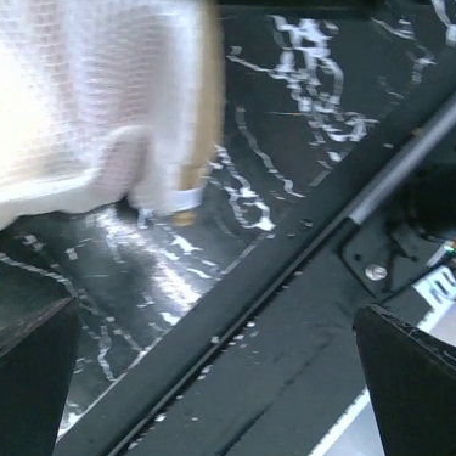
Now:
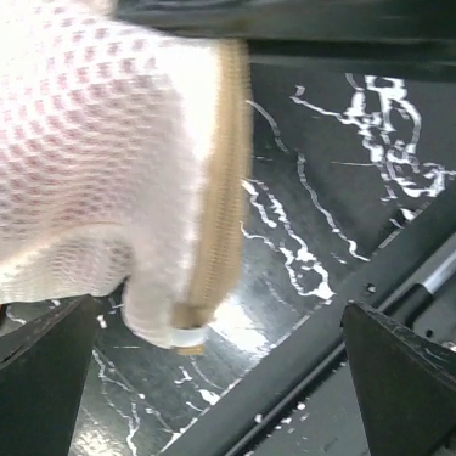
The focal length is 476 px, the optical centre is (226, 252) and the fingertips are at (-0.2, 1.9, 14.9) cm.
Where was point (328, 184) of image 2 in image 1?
[264, 131]
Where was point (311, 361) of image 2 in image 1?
[260, 288]
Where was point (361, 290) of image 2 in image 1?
[299, 224]
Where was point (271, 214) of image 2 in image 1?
[216, 158]
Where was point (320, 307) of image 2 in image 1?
[263, 237]
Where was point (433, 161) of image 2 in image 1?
[354, 110]
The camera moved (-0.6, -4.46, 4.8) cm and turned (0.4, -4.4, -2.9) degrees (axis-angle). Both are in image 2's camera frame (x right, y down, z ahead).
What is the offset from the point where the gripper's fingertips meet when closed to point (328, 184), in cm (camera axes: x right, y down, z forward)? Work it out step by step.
Match in image 1: (264, 131)
Lens distortion: small
With the camera's turn undone = (264, 131) rotated by (-0.4, 4.4, 2.9) degrees = (307, 136)
Shift in y = 136 − 184 = -48 px
Pixels from centre = 136 − 252 = -116 px
Depth = (focal length × move down − pixels from centre × move ahead) ÷ shift = (476 × (-4.46) − (-116) × 4.8) ÷ (-48) = (-2122.96 − (-556.8)) ÷ (-48) = -1566.16 ÷ (-48) = 32.6 cm
Right of the camera = (x − centre x) × depth ÷ focal length = (328 − 226) × 32.6 ÷ 476 = 7.0 cm
Down from the camera = (y − centre y) × depth ÷ focal length = (184 − 252) × 32.6 ÷ 476 = -4.7 cm
From the fingertips = (right, down, depth) − fingertips = (7.0, -4.7, 32.6) − (-0.2, 1.9, 14.9) = (7.2, -6.6, 17.7) cm
Between the fingers? no
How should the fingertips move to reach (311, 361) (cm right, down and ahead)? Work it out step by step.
Match in image 1: (260, 288)
Lens distortion: small
With the camera's turn undone = (260, 288) rotated by (-0.4, 4.4, 2.9) degrees = (295, 294)
Shift in y = 294 − 361 = -67 px
Pixels from centre = 294 − 252 = 42 px
Depth = (focal length × move down − pixels from centre × move ahead) ÷ shift = (476 × (-4.46) − 42 × 4.8) ÷ (-67) = (-2122.96 − 201.6) ÷ (-67) = -2324.56 ÷ (-67) = 34.7 cm
Right of the camera = (x − centre x) × depth ÷ focal length = (311 − 226) × 34.7 ÷ 476 = 6.2 cm
Down from the camera = (y − centre y) × depth ÷ focal length = (361 − 252) × 34.7 ÷ 476 = 7.9 cm
From the fingertips = (right, down, depth) − fingertips = (6.2, 7.9, 34.7) − (-0.2, 1.9, 14.9) = (6.4, 6.0, 19.8) cm
Between the fingers? no
